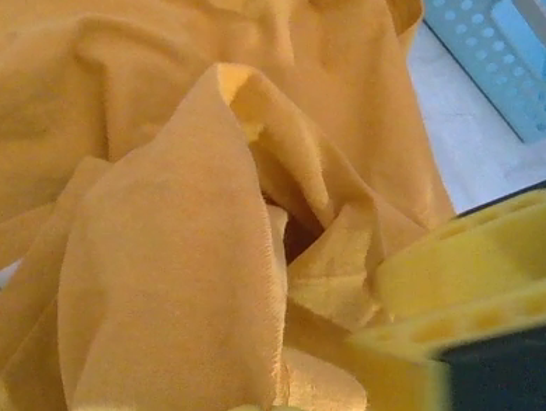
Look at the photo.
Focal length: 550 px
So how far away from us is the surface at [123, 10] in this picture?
10.0 inches

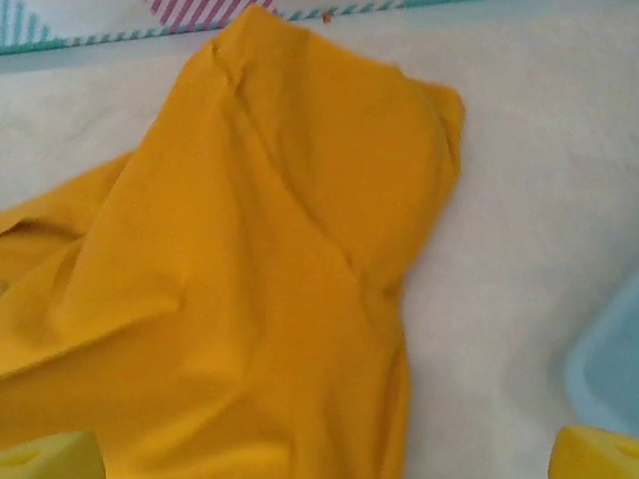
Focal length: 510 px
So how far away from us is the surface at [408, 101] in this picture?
10.5 inches

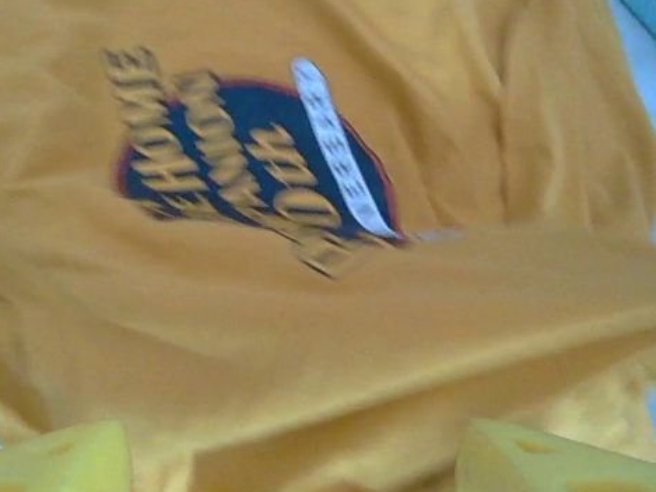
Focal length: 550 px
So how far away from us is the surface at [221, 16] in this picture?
12.2 inches

